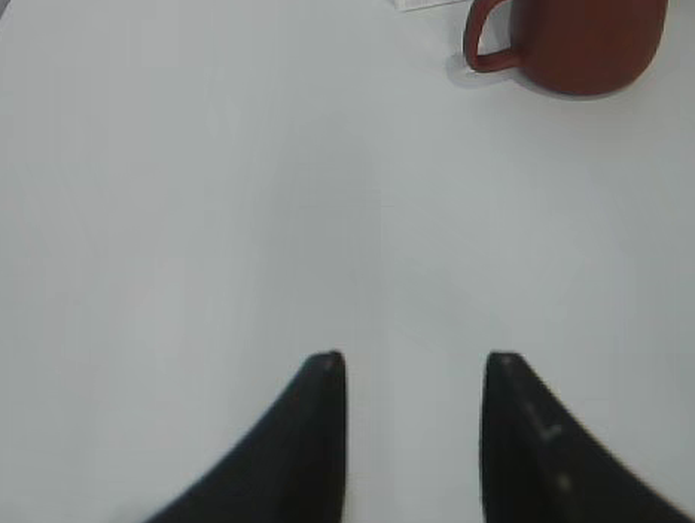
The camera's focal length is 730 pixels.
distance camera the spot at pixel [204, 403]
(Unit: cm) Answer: Close to 32.6cm.
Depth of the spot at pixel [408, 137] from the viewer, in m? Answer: I'd estimate 0.418m.
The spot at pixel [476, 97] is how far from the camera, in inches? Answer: About 17.1in.
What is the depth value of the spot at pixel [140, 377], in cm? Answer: Estimated at 33.9cm.
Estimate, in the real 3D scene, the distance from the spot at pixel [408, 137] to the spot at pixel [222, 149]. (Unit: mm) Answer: Just about 108mm.
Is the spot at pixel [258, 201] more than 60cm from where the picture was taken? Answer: no
